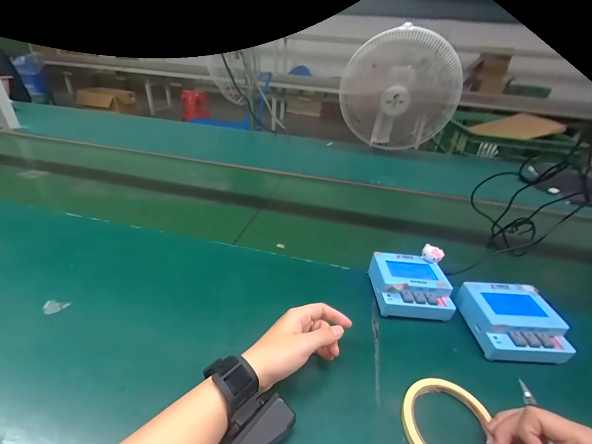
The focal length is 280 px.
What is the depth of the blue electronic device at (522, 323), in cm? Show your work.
Edges: (459, 289), (575, 353)
Physical size ≈ 18.0 cm
Apparent size = sqrt((575 - 459)^2 + (353 - 289)^2) = 132 px
Depth = focal length * physical size / apparent size = 280 * 18.0 / 132 = 38.2 cm
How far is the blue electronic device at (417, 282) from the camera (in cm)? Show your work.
Edges: (372, 286), (452, 286)
Physical size ≈ 12.3 cm
Apparent size = 452 - 372 = 80 px
Depth = focal length * physical size / apparent size = 280 * 12.3 / 80 = 43.0 cm
